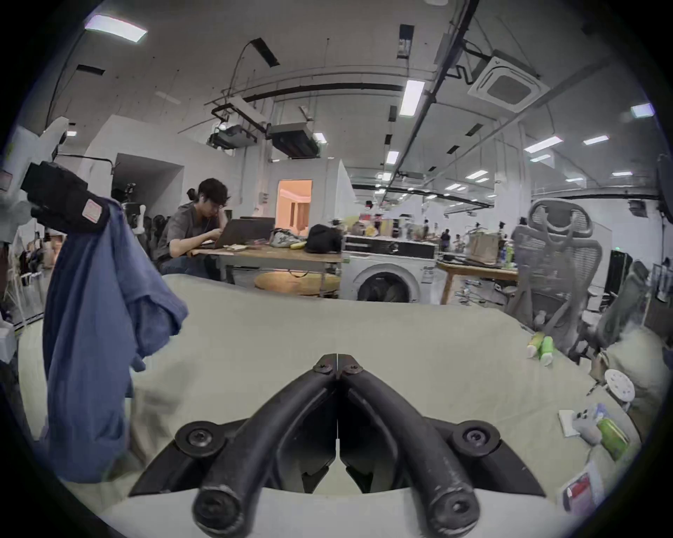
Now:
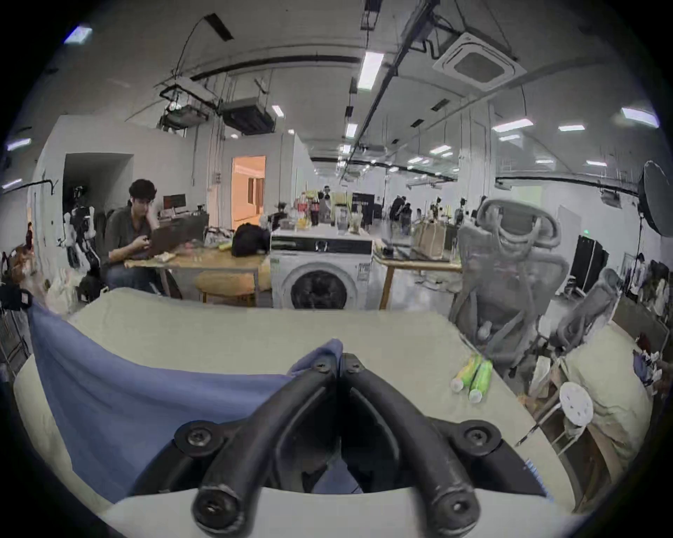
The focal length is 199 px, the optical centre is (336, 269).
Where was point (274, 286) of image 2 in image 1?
[343, 286]
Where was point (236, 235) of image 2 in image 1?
[312, 234]
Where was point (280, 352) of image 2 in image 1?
[372, 328]
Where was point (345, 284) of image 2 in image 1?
[410, 286]
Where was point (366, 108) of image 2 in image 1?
[406, 135]
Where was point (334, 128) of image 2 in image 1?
[373, 155]
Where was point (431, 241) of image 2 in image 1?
[485, 249]
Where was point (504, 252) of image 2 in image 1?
[552, 242]
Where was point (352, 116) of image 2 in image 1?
[391, 144]
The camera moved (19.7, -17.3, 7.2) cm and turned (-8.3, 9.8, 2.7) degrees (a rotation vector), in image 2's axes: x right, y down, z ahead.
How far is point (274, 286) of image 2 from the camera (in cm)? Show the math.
In image 1: (343, 286)
Lens distortion: small
With the camera's turn undone = (343, 286) rotated by (8.3, -9.8, -2.7) degrees = (309, 258)
Shift in x = 309 - 274 = 35 px
Pixels from centre = 309 - 336 = -27 px
Depth = (focal length * move right - pixels from centre * move ahead) / shift = (199 * 19.7 - (-27) * 7.2) / 35 = (3920.3 - (-194.4)) / 35 = 4114.7 / 35 = 117.6 cm
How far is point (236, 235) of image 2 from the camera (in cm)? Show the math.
In image 1: (312, 234)
Lens distortion: too large to triangulate
Depth by eye: about 103.6 cm
